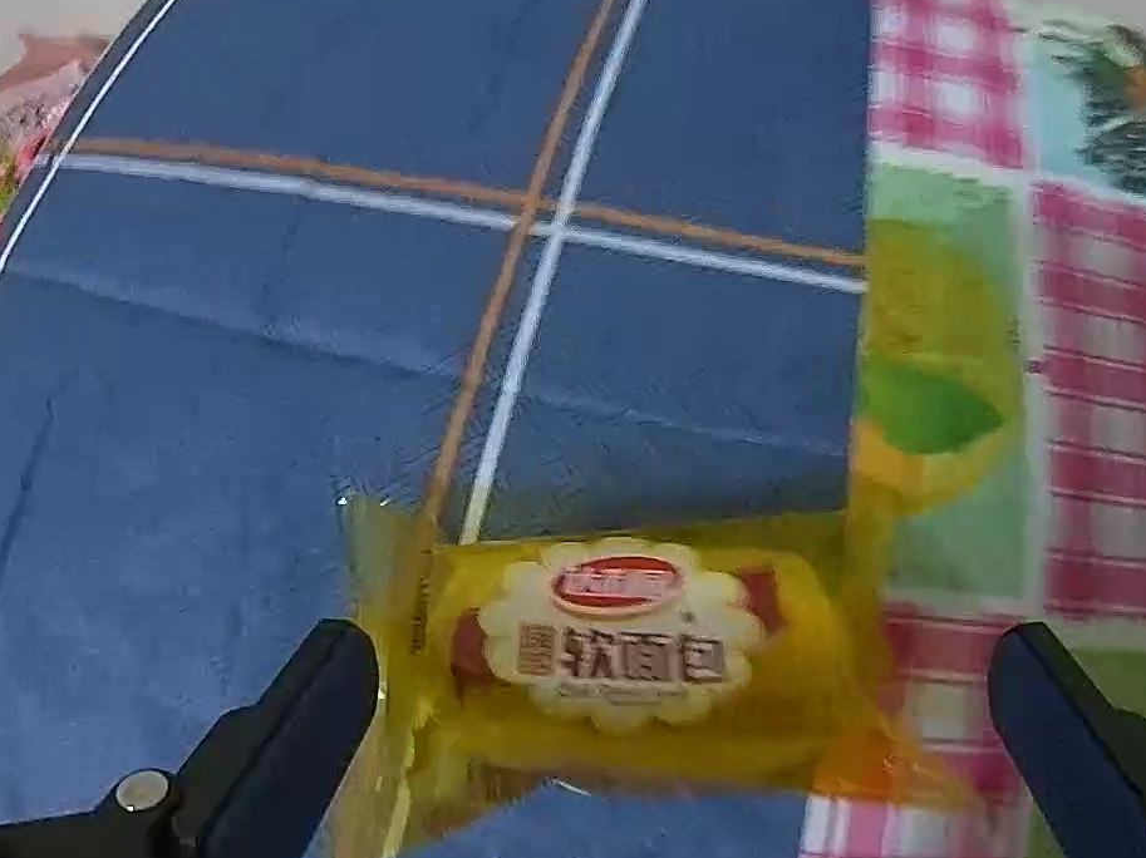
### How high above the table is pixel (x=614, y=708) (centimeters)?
4.6

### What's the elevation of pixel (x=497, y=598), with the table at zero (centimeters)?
4.3

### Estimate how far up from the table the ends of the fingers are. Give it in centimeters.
2.8

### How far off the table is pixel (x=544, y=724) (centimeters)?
4.7

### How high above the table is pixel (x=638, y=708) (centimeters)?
4.6

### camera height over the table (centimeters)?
16.2

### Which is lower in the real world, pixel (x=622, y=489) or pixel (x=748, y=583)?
pixel (x=622, y=489)

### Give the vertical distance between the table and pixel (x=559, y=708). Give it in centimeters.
4.7

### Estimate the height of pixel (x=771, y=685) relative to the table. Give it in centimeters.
4.0

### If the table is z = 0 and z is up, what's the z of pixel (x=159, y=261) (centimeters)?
0.0

